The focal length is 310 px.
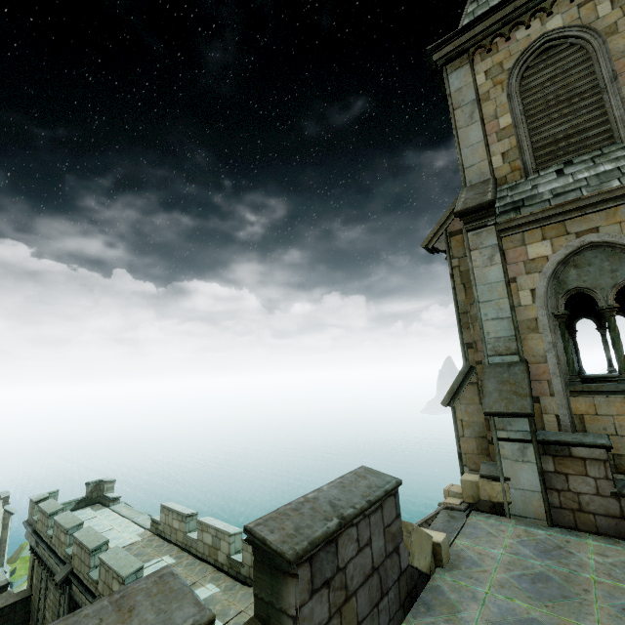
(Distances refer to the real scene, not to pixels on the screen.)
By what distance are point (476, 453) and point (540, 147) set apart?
8273 millimetres

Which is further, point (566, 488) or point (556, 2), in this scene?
point (556, 2)

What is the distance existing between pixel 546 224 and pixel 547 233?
0.75 ft

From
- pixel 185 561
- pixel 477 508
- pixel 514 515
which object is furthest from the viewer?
pixel 185 561

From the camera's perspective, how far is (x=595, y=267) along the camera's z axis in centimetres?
669

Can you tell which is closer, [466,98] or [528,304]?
[528,304]

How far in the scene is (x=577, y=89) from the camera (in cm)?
786

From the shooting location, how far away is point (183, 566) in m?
12.5

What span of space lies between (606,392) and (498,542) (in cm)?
364

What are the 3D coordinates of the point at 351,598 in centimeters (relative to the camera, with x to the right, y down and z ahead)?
(42, 308, 337)

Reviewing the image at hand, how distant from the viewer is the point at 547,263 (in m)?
7.11

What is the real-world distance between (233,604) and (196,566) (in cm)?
301

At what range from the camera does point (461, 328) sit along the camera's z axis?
8891 millimetres

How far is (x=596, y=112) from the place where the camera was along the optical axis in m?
7.56

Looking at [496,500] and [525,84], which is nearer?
[496,500]

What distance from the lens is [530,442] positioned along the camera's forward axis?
6527 mm

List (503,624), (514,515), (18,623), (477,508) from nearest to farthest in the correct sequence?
1. (503,624)
2. (514,515)
3. (477,508)
4. (18,623)

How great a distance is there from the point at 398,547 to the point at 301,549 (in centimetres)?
218

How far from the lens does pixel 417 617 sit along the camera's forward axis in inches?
162

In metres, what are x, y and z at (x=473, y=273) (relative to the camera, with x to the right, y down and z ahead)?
(4.12, -0.99, 8.02)

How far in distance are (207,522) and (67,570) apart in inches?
222

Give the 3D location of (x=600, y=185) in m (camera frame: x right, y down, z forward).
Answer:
(6.08, -2.70, 6.61)

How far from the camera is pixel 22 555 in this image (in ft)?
129
